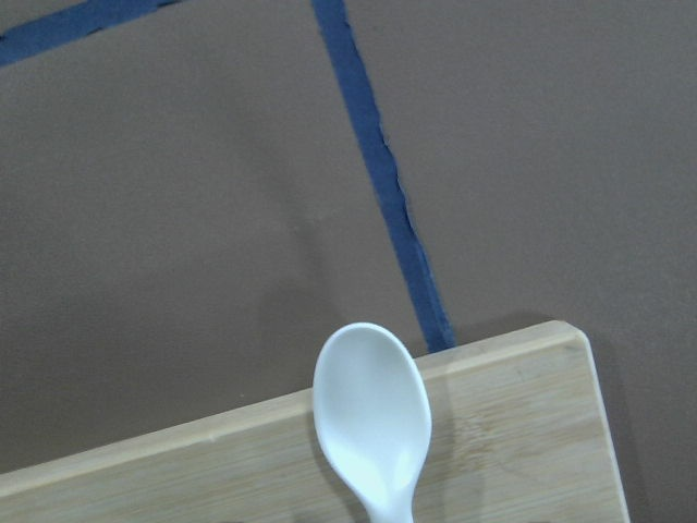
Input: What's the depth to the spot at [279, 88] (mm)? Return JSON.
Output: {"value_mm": 164}
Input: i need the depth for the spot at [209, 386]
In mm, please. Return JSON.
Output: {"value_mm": 175}
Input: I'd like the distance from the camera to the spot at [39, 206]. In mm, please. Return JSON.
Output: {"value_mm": 167}
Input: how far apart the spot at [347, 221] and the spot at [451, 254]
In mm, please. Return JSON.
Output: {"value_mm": 37}
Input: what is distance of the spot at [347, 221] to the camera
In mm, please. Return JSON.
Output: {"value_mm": 169}
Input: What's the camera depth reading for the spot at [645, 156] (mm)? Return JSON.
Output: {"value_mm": 168}
